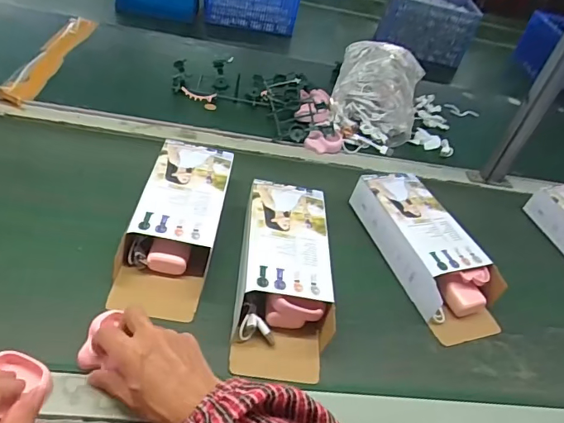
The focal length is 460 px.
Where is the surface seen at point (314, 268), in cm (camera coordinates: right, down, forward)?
(3.7, 6.4, 52.0)

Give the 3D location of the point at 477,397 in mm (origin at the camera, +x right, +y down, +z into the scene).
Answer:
(214, 204, 505)

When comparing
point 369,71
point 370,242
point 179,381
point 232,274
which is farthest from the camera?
point 369,71

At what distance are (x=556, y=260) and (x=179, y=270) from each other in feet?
1.788

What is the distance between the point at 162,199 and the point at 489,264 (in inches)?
16.27

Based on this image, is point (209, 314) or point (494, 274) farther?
point (494, 274)

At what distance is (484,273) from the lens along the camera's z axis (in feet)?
1.901

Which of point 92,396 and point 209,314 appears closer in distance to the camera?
point 92,396

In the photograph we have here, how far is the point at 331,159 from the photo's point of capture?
77.6cm

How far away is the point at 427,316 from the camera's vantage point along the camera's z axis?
0.557 meters

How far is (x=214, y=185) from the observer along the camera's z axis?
1.936 ft

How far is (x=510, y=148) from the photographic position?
0.775 m

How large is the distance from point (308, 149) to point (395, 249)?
257mm

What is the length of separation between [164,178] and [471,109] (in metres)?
0.787

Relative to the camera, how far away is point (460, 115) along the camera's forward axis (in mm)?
1033

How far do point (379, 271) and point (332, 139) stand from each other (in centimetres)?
27.8

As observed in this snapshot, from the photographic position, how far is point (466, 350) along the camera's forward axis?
1.781 feet

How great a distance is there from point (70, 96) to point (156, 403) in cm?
56.3

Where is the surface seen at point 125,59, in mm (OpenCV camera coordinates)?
(-290, -281, 853)

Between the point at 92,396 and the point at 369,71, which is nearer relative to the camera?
the point at 92,396

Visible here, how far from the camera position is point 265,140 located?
781 mm

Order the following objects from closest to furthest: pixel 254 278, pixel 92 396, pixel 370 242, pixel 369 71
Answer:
pixel 92 396 < pixel 254 278 < pixel 370 242 < pixel 369 71

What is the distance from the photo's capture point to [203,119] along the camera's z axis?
0.820m
